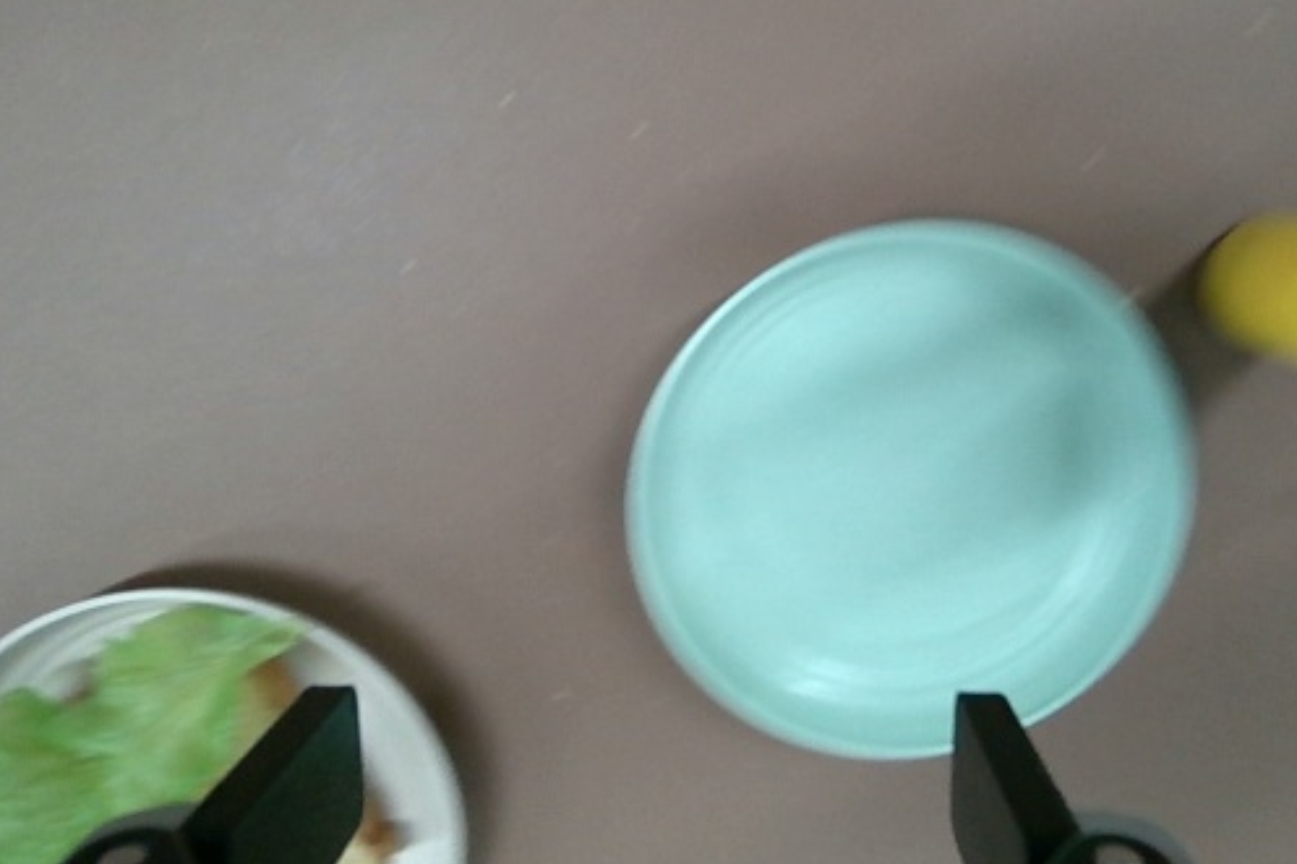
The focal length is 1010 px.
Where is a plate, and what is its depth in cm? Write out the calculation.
Position in the image: (912, 465)
Endpoints: (639, 583), (1178, 394)
Apparent size = sqrt((1178 - 639)^2 + (583 - 394)^2) = 571 px
Real size: about 20.2 cm
Depth = focal length * real size / apparent size = 1010 * 20.2 / 571 = 35.7 cm
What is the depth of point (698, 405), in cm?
36.3
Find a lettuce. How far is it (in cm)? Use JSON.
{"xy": [40, 771], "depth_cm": 35.1}
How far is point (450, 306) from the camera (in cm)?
36.7
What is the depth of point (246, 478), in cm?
37.8
